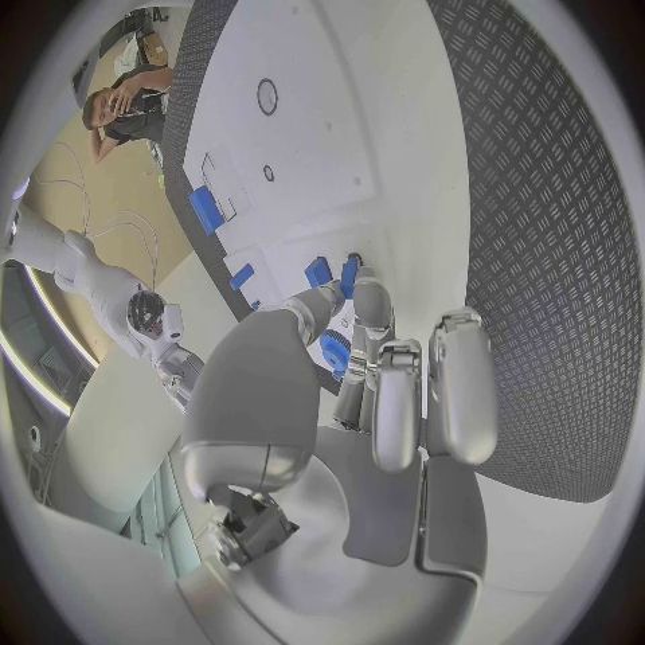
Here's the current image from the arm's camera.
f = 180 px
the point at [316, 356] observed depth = 0.331 m.
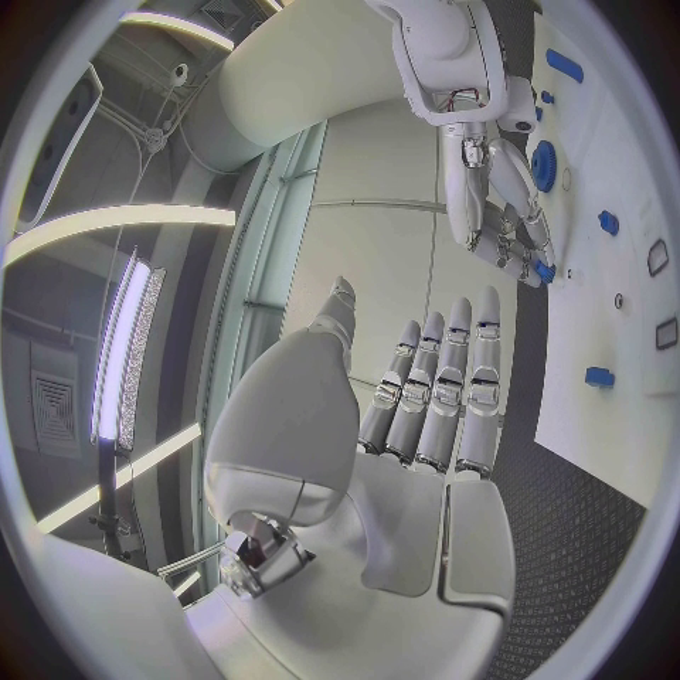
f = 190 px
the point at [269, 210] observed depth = 1.917 m.
